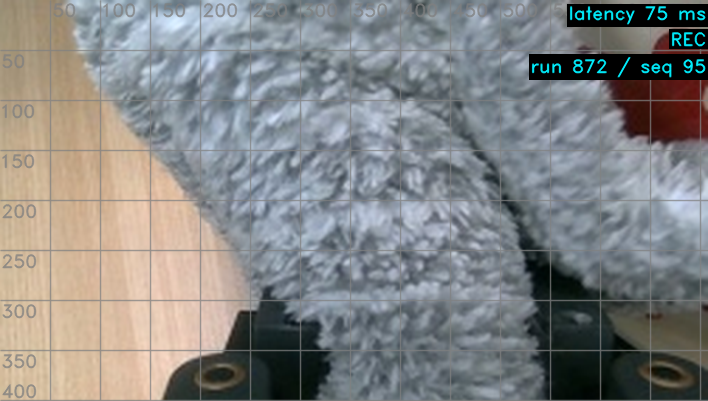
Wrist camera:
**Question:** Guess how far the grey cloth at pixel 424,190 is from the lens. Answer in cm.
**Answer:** 7.6 cm.

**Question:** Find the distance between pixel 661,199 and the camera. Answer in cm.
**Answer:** 7.9 cm.

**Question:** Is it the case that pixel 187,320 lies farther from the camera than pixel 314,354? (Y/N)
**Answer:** Y.

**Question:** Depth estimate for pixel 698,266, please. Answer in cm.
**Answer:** 7.8 cm.

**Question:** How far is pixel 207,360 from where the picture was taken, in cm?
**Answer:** 7.6 cm.

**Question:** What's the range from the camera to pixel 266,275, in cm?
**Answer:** 8.2 cm.

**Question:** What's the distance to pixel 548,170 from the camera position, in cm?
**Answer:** 7.9 cm.

